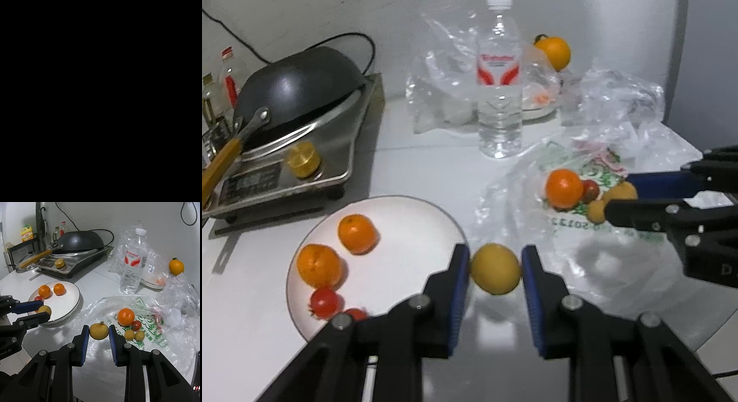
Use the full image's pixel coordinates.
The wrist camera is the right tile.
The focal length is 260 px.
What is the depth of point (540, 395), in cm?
14.1
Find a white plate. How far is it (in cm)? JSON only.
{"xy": [394, 211], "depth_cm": 26.0}
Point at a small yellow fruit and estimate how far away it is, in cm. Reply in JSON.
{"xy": [495, 270], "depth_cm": 11.4}
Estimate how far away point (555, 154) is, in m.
0.326
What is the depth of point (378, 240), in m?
0.247
